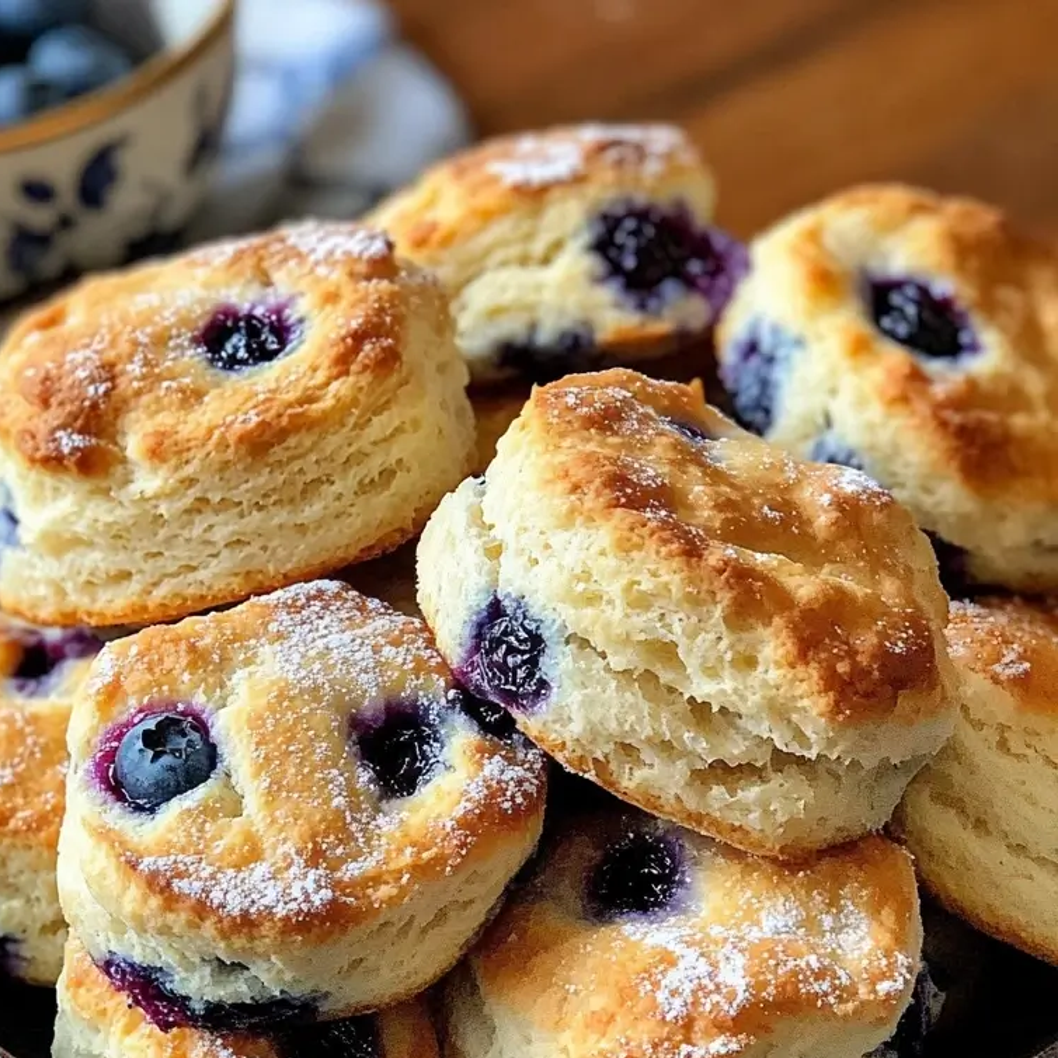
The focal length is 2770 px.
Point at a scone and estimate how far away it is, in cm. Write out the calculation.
Position in the image: (693, 612)
Edges: (465, 483), (926, 755)
Size in the image = √((926 − 465)² + (755 − 483)²) = 535 px
True size ≈ 6.5 cm
Distance from the camera = focal length × true size ÷ size in the image = 2770 × 6.5 ÷ 535 = 33.7 cm
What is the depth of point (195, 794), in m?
0.34
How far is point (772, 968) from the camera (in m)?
0.33
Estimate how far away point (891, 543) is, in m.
0.35
